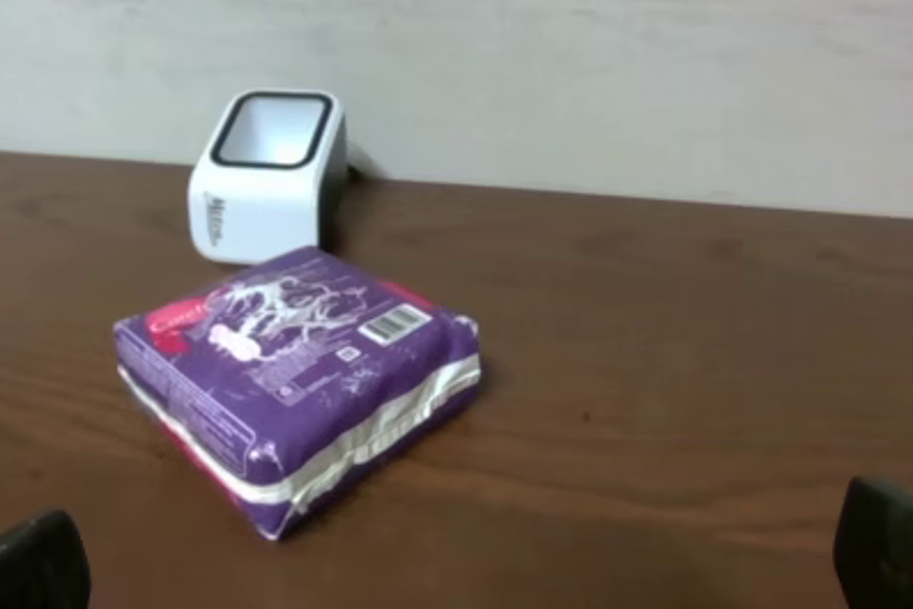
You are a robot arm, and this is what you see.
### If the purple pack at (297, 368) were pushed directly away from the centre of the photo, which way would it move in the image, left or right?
Left.

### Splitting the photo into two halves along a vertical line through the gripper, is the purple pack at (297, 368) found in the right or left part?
Left.

